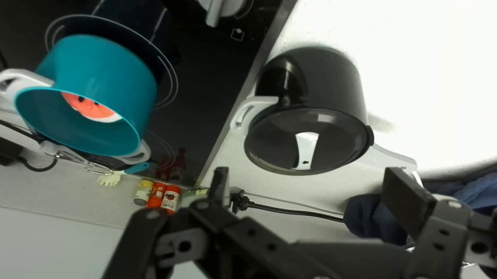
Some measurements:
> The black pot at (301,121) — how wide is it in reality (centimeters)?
Somewhere near 11.9 centimeters.
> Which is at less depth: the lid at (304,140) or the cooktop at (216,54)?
It's the lid.
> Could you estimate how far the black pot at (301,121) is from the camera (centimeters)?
It's roughly 22.7 centimeters from the lens.
